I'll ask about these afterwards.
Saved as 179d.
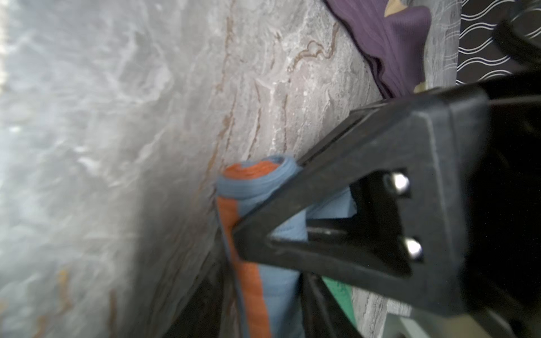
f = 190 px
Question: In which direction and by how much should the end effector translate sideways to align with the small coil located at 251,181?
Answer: Left: 0.3 cm

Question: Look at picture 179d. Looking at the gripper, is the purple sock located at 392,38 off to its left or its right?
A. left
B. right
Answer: B.

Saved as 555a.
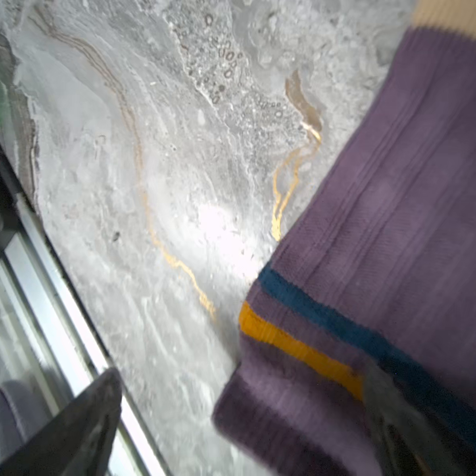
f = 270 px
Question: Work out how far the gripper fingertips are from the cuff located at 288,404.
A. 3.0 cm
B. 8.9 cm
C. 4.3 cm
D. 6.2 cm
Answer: A.

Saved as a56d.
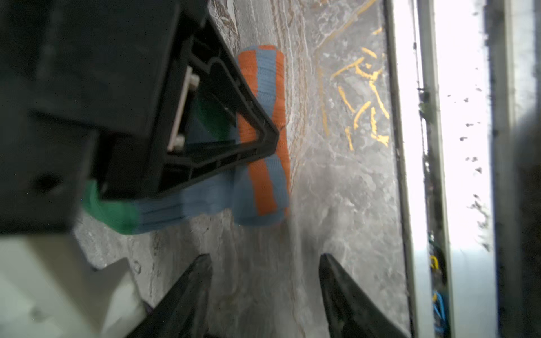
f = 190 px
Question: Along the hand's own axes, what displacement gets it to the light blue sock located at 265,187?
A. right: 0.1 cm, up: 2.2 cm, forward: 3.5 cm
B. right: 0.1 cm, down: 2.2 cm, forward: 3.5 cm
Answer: A.

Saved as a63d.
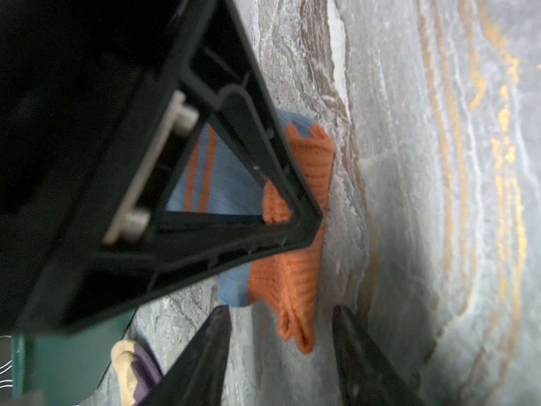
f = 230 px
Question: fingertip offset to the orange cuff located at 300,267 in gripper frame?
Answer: Right: 0.8 cm, up: 2.0 cm, forward: 1.0 cm

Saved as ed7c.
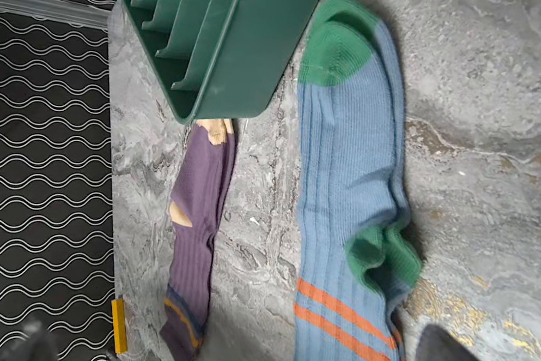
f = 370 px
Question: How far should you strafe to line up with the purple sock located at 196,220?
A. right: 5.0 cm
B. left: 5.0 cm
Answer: B.

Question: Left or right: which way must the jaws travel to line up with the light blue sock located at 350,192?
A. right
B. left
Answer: A.

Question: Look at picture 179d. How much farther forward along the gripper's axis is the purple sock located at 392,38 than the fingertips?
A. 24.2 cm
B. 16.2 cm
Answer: B.

